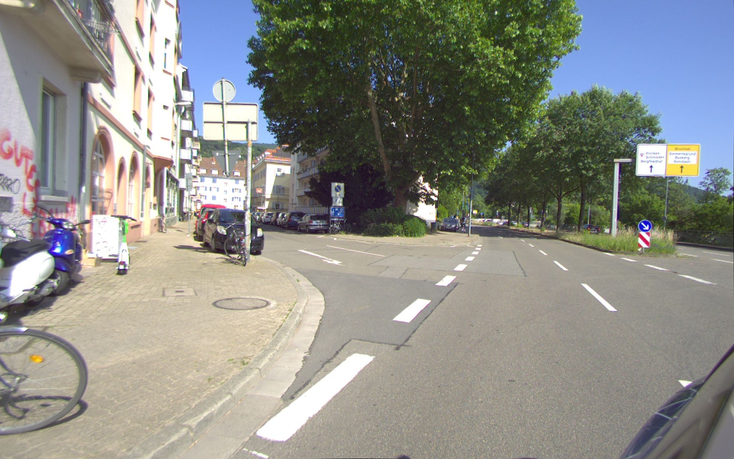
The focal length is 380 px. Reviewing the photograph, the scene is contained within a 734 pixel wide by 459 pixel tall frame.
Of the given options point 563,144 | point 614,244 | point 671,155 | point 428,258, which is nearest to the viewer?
point 428,258

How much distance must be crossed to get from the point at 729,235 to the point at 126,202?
51140 mm

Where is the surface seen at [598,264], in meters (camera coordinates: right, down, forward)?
(8.26, 1.33, 13.28)

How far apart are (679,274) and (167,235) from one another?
69.3 feet

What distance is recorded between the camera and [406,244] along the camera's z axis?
792 inches

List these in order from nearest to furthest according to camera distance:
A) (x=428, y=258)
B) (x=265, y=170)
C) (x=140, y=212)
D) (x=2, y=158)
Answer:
1. (x=2, y=158)
2. (x=428, y=258)
3. (x=140, y=212)
4. (x=265, y=170)

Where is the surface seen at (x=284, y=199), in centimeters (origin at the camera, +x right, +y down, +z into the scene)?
(-1583, -506, 7759)

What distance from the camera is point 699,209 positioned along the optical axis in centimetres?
4308

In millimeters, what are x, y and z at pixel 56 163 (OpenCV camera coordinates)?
(-6247, -1220, 7758)

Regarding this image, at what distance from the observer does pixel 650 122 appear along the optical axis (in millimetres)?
28593

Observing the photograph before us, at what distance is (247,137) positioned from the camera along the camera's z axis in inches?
419

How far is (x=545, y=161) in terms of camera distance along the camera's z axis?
34.1m

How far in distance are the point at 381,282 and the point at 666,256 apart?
16.8m

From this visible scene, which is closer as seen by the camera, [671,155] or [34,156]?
[34,156]

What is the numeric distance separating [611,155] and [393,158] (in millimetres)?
20051

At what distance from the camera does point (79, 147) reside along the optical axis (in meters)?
8.53

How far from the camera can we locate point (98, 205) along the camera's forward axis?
11417 mm

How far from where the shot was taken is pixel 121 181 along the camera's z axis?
1334 cm

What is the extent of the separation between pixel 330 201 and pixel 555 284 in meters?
24.7

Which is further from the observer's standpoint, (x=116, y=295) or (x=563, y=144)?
(x=563, y=144)

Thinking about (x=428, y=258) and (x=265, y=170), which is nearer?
(x=428, y=258)

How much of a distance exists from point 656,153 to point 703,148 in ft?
9.57

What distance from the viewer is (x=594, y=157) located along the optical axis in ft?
118
